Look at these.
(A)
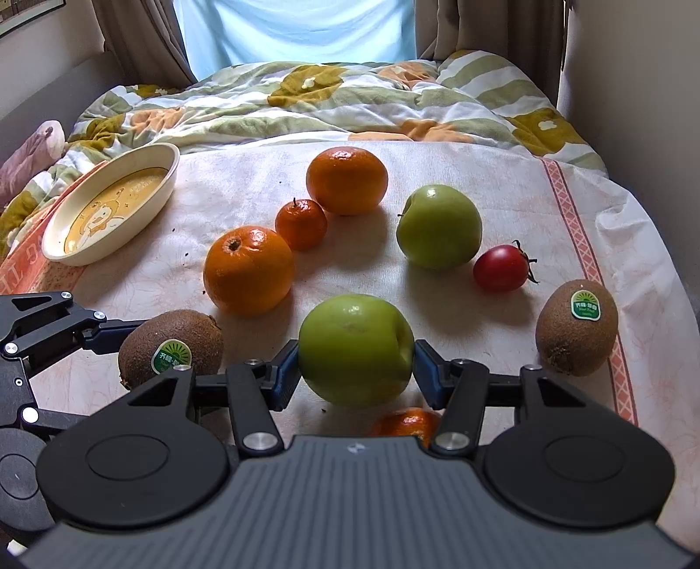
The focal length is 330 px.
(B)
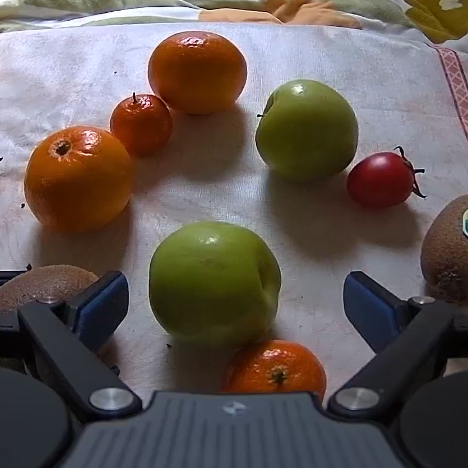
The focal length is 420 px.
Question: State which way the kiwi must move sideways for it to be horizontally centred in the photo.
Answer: Left

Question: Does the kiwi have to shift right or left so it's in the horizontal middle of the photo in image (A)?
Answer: Left

